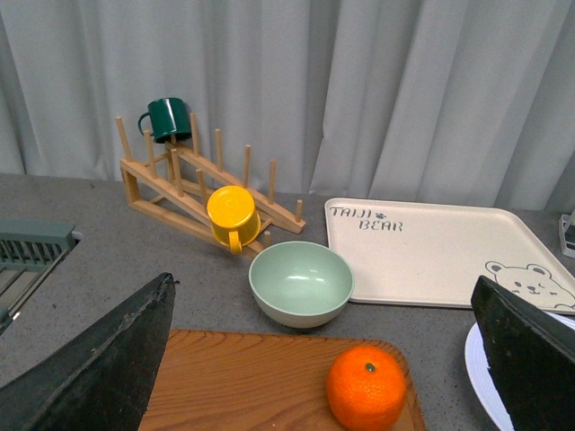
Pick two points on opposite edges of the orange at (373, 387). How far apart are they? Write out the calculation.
Physical span ≈ 7.3 cm
Edge pixels: (326, 387), (405, 387)
Span in pixels = 405 - 326 = 79 px
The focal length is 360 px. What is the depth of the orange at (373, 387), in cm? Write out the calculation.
Depth = focal length · physical span / span in pixels = 360 · 7.3 / 79 = 33.3 cm
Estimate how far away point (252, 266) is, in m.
0.472
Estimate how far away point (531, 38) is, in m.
0.581
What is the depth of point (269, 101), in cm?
65.2
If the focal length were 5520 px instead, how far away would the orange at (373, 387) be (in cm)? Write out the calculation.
Depth = focal length · physical span / span in pixels = 5520 · 7.3 / 79 = 510.1 cm
